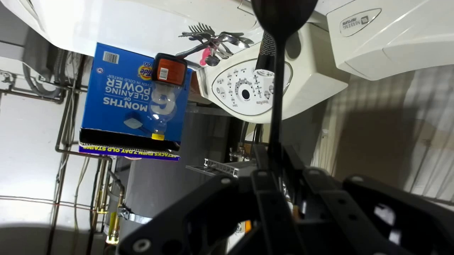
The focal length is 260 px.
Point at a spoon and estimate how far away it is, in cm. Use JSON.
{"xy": [282, 15], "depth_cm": 16.0}
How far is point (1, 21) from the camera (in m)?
1.366
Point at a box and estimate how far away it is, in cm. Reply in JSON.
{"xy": [122, 122], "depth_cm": 76.7}
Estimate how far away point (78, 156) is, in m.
2.021
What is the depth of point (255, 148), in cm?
16.2
